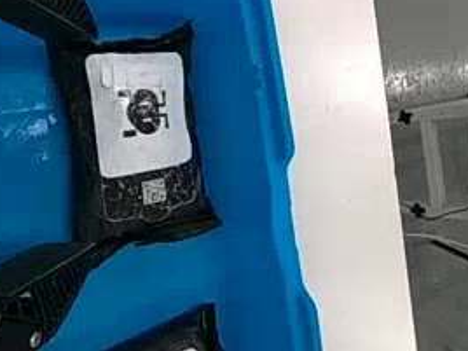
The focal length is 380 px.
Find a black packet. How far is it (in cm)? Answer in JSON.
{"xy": [144, 203], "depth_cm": 21.5}
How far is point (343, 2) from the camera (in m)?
0.35
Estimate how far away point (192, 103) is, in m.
0.23
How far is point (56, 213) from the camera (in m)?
0.22
